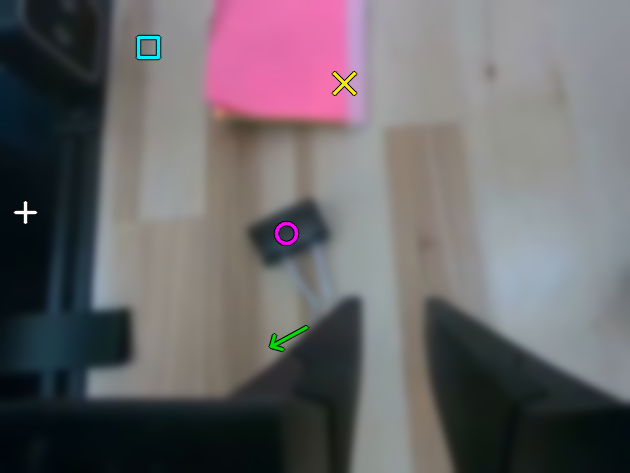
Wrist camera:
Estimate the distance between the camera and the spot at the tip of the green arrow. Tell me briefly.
Maybe 19.0 centimetres.
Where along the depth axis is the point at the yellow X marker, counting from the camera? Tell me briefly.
Close to 20.8 centimetres.
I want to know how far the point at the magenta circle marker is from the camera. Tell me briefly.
Somewhere near 19.2 centimetres.
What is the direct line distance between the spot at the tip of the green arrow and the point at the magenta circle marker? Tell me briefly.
About 5.0 centimetres.
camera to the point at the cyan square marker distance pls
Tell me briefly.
23.6 centimetres from the camera.
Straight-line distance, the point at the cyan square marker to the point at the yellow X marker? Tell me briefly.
Around 11.0 centimetres.
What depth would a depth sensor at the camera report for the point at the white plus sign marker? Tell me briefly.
Looks like 22.3 centimetres.
